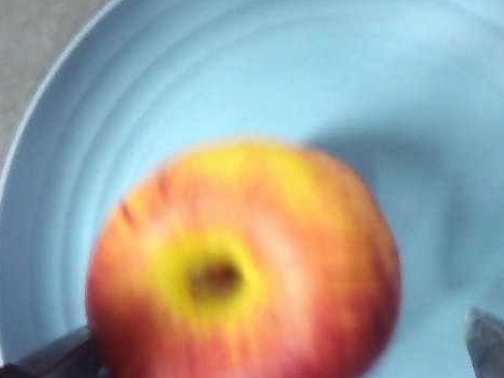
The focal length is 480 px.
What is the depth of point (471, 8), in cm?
13.6
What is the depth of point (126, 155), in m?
0.154
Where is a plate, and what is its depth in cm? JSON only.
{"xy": [487, 134], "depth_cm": 14.4}
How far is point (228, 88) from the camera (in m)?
0.153
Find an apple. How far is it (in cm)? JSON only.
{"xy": [241, 305], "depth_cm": 9.0}
